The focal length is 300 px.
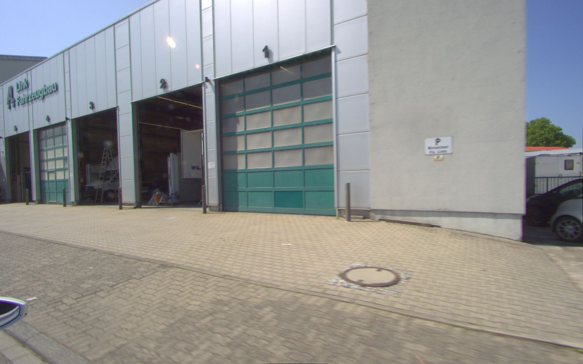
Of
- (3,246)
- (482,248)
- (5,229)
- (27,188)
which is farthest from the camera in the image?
(27,188)

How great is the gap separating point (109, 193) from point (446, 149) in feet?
68.1

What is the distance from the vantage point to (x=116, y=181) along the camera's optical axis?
20.5 metres

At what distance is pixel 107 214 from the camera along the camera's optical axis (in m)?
12.0

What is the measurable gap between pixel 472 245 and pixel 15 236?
1128 centimetres

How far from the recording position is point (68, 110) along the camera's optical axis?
17.2 m

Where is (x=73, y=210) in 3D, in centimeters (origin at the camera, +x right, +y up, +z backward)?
(-1043, -105, -1426)

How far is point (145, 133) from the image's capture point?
32885mm

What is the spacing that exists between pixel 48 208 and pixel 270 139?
13618mm

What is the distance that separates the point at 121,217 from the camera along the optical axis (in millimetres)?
10829

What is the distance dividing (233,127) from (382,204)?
6.05 meters

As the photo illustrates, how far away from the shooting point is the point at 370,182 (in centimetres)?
806

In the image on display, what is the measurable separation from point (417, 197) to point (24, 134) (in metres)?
30.1

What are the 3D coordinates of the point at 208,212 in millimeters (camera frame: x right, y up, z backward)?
(-3145, -889, -11234)

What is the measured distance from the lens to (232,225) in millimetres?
8288

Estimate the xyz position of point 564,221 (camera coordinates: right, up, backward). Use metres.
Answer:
(6.12, -0.74, -6.69)

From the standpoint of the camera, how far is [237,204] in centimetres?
1092

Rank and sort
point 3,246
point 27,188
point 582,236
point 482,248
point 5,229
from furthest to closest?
point 27,188 → point 5,229 → point 3,246 → point 582,236 → point 482,248

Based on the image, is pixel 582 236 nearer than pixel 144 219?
Yes

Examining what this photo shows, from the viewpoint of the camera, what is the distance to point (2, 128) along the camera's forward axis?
2298cm

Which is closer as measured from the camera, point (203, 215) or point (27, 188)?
point (203, 215)

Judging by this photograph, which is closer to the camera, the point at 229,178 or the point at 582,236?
the point at 582,236

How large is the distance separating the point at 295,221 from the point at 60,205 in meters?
15.7
